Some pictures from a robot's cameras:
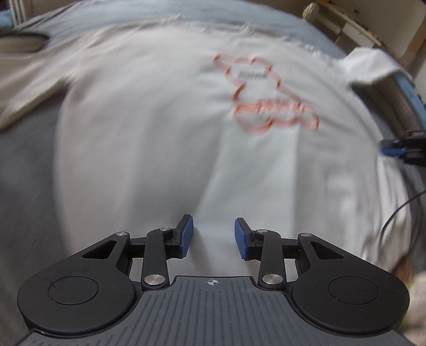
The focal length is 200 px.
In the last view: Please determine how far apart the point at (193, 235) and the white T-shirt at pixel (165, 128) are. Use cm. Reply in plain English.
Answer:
Straight line: 10 cm.
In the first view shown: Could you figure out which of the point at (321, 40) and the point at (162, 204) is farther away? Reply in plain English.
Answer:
It would be the point at (321, 40).
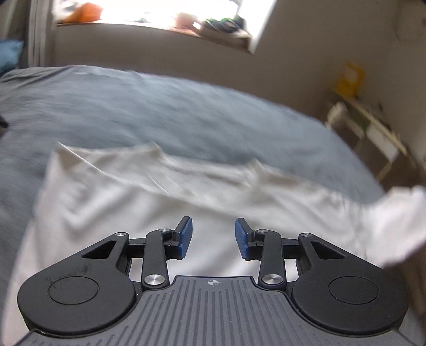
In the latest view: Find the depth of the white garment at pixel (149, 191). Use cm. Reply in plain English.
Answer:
Close to 23 cm.
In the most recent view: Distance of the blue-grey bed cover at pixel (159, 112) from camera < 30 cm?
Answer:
Nope
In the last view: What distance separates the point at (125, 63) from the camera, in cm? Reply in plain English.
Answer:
102 cm.
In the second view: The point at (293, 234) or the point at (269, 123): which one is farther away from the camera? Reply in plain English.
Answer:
The point at (269, 123).
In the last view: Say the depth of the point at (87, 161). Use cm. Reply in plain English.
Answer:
About 22 cm.
